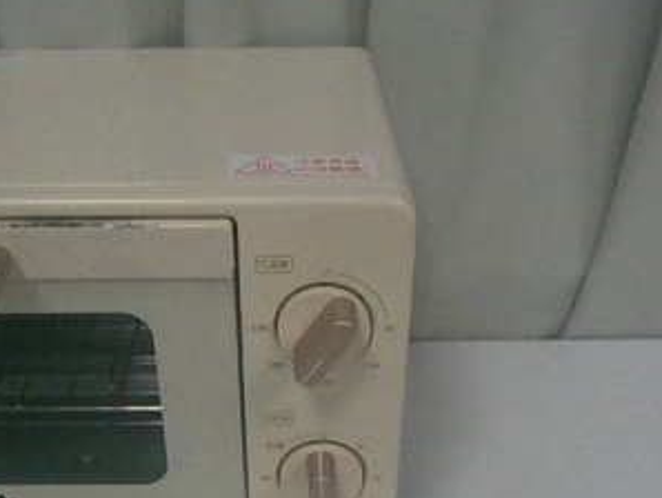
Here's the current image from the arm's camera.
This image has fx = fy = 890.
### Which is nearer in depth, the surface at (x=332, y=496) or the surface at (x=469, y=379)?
The surface at (x=332, y=496) is closer to the camera.

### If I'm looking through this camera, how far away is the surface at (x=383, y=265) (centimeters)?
I'd estimate 32.0 cm.

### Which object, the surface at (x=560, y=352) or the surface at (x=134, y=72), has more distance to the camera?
The surface at (x=560, y=352) lies farther out.

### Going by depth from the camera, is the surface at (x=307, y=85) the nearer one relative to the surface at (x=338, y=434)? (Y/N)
N

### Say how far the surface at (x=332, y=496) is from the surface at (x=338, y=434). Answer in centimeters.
They're about 2.9 cm apart.

